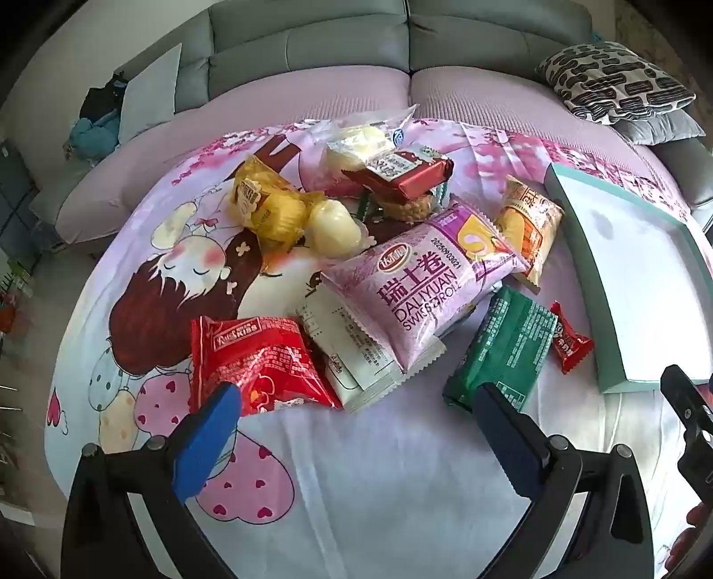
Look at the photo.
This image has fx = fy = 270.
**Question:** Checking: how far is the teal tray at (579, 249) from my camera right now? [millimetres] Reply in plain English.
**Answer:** From the lens, the teal tray at (579, 249) is about 164 mm away.

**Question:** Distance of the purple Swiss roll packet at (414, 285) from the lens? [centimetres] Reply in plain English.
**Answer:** Seen from the camera, the purple Swiss roll packet at (414, 285) lies at a depth of 12.0 cm.

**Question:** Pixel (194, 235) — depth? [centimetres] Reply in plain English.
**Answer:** In camera coordinates, pixel (194, 235) has a depth of 23.0 cm.

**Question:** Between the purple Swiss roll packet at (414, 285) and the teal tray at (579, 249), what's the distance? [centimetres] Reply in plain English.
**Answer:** As the crow flies, the purple Swiss roll packet at (414, 285) to the teal tray at (579, 249) is 16.6 cm.

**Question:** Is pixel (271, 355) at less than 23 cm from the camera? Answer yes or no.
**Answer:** yes

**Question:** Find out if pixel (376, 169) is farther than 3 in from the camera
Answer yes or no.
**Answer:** yes

